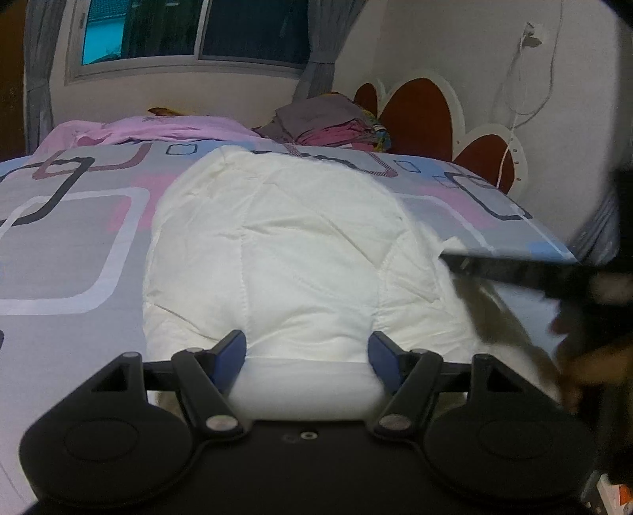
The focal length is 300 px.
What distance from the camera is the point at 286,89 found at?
1723 mm

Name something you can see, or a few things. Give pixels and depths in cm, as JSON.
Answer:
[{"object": "patterned bedsheet", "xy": [71, 246], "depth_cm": 25.5}]

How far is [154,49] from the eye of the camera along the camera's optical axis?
4.107ft

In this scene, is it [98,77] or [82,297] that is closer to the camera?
[82,297]

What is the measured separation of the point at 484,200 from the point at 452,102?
2.659 ft

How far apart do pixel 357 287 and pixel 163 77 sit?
192.6 centimetres

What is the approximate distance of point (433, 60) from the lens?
4.095 feet

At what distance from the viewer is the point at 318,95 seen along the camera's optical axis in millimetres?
1763

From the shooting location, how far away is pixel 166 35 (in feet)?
4.014

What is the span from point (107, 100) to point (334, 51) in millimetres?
1513

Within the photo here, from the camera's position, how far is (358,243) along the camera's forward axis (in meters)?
0.175

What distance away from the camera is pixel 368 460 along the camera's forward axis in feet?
0.160

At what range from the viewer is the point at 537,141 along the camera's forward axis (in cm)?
84.6

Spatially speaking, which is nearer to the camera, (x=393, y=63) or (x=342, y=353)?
(x=342, y=353)

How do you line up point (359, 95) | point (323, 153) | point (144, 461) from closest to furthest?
point (144, 461) → point (323, 153) → point (359, 95)

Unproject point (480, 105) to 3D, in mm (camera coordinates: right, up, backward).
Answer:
(797, 766, -1060)

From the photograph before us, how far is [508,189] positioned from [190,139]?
1168 mm

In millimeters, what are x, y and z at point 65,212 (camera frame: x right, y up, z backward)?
(-342, 78, -300)
